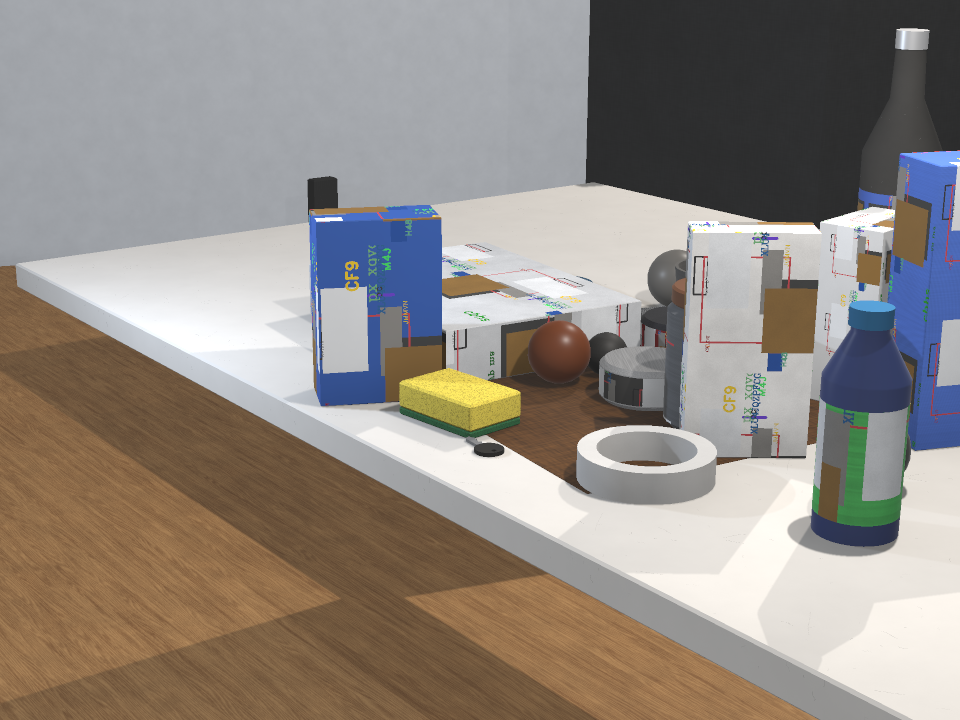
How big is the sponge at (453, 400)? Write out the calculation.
True size ≈ 10.7 cm
Opposite edges: (399, 383), (519, 422)
Size in the image = √((519 − 399)² + (422 − 383)²) = 126 px
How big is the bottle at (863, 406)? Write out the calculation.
True size ≈ 16.6 cm
Opposite edges: (853, 545), (872, 301)
Size in the image = √((872 − 853)² + (545 − 301)²) = 245 px
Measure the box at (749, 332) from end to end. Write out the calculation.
True size ≈ 18.5 cm
Opposite edges: (744, 457), (755, 222)
Size in the image = √((755 − 744)² + (457 − 222)²) = 235 px
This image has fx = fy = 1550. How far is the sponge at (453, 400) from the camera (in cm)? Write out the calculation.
Depth = focal length × true size / size in the image = 1550 × 10.7 / 126 = 131.6 cm
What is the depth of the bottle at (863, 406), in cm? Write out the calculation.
Depth = focal length × true size / size in the image = 1550 × 16.6 / 245 = 105.0 cm
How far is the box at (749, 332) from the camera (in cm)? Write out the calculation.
Depth = focal length × true size / size in the image = 1550 × 18.5 / 235 = 122.0 cm
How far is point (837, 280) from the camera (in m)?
1.315
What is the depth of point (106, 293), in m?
1.700
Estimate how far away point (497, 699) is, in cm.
209.5
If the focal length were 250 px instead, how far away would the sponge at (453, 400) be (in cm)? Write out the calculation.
Depth = focal length × true size / size in the image = 250 × 10.7 / 126 = 21.2 cm
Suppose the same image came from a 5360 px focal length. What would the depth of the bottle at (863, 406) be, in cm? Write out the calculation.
Depth = focal length × true size / size in the image = 5360 × 16.6 / 245 = 363.2 cm
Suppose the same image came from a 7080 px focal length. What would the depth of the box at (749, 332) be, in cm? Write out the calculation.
Depth = focal length × true size / size in the image = 7080 × 18.5 / 235 = 557.4 cm
